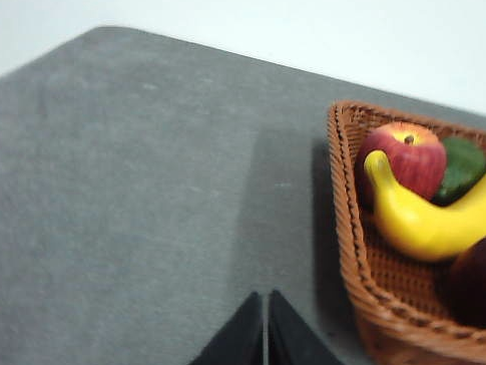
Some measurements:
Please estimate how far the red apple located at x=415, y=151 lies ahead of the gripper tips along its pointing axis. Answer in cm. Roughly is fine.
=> 23 centimeters
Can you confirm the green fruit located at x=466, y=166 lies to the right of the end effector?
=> yes
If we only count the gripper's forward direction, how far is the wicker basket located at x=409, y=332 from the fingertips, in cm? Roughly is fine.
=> 7 centimeters
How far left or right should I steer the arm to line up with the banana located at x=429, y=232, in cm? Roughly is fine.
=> right: 11 centimeters
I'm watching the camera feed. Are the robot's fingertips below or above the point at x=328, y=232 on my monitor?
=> below
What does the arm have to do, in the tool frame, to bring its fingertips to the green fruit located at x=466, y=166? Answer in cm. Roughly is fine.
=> right: 17 centimeters, down: 4 centimeters and forward: 27 centimeters
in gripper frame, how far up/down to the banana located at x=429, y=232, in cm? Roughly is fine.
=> down: 6 centimeters
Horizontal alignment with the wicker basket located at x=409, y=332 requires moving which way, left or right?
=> right
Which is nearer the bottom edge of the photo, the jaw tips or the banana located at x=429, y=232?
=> the jaw tips
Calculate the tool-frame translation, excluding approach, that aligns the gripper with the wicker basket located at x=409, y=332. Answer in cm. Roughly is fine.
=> right: 7 centimeters and down: 6 centimeters
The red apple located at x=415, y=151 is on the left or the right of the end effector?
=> right
